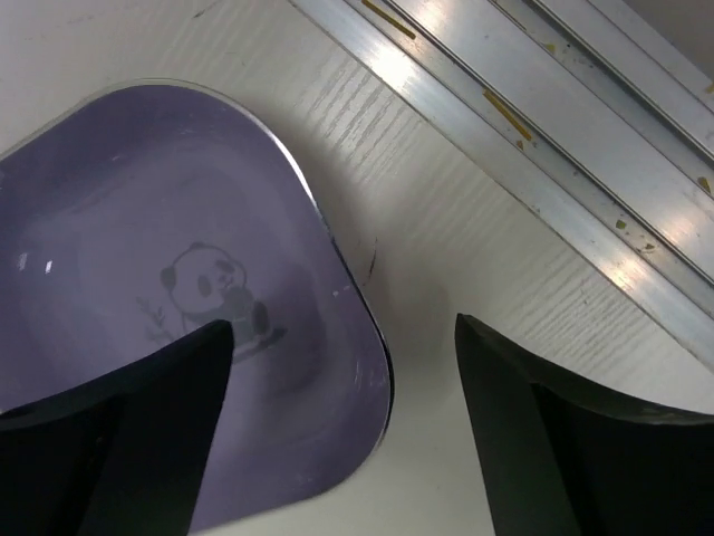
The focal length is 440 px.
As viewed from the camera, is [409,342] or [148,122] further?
[409,342]

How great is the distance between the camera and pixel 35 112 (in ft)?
0.55

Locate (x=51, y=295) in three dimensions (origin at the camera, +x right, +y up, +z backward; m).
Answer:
(-0.119, -0.009, -0.169)

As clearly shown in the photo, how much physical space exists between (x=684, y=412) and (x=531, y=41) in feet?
0.42

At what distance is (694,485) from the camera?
4.8 centimetres

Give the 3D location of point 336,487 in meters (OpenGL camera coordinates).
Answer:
(-0.008, -0.073, -0.148)

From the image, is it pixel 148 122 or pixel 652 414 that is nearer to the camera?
pixel 652 414

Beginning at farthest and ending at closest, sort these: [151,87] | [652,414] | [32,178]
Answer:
[32,178] > [151,87] > [652,414]

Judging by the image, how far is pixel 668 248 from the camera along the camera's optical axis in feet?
0.51

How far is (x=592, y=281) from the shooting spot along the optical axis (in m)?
0.15

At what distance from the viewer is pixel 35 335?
0.17 m

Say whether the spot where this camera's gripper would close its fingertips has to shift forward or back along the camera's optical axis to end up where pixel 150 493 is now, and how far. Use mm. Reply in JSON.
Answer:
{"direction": "back", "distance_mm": 59}

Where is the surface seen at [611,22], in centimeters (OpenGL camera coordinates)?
(8.4, 8.3, -14.5)

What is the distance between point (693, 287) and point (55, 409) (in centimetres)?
19.0

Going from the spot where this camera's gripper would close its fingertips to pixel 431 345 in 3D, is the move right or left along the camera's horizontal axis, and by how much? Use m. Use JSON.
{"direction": "right", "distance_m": 0.033}

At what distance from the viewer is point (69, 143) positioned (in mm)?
142

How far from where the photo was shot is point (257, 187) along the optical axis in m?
0.15

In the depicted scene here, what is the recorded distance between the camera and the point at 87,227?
165 mm

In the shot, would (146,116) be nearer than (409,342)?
Yes

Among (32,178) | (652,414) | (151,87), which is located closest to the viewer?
(652,414)

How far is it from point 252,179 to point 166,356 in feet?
0.22

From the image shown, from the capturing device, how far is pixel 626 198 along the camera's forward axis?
15.3 centimetres

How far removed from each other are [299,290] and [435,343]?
5.5cm

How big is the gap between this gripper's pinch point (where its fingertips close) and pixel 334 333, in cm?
1.5

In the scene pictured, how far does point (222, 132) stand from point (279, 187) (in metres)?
0.02

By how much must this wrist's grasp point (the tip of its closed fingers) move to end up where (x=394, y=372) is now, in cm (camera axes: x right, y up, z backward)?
(1.9, -2.0, -2.4)

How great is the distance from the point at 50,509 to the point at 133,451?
20 millimetres
